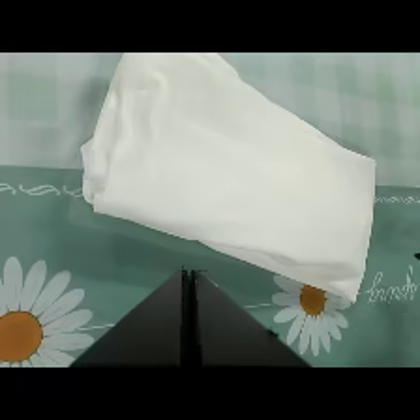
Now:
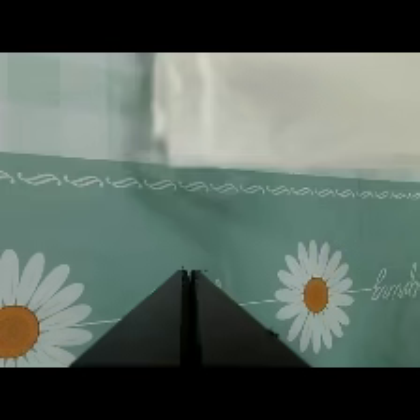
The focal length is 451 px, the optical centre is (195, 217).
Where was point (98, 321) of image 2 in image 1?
[100, 325]
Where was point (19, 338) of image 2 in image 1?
[23, 342]
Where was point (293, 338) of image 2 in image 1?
[291, 341]
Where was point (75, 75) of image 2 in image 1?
[73, 93]
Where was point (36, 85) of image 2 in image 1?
[36, 102]
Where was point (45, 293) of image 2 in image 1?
[48, 299]
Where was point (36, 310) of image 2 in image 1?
[39, 315]
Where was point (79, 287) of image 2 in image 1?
[80, 293]
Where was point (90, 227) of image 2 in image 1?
[90, 235]
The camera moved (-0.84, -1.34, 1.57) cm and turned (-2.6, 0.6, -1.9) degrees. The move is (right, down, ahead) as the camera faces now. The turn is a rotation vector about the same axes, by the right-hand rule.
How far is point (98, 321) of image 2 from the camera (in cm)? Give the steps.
In image 1: (100, 325)
Lens distortion: small
With the camera's turn undone = (100, 325) rotated by (2.6, -0.6, 1.9) degrees = (93, 301)
Disparity in y = 301 - 321 = -20 px
Pixels from centre = 301 - 217 = 84 px
Depth = (focal length · move down - pixels from centre · move ahead) / disparity = (451 · (-1.34) - 84 · 1.57) / (-20) = (-604.34 - 131.88) / (-20) = -736.22 / (-20) = 36.8 cm
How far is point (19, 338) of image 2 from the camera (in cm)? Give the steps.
In image 1: (23, 342)
Lens distortion: small
With the camera's turn undone = (23, 342) rotated by (2.6, -0.6, 1.9) degrees = (16, 315)
Disparity in y = 315 - 338 = -23 px
Pixels from centre = 315 - 217 = 98 px
Depth = (focal length · move down - pixels from centre · move ahead) / disparity = (451 · (-1.34) - 98 · 1.57) / (-23) = (-604.34 - 153.86) / (-23) = -758.2 / (-23) = 33.0 cm
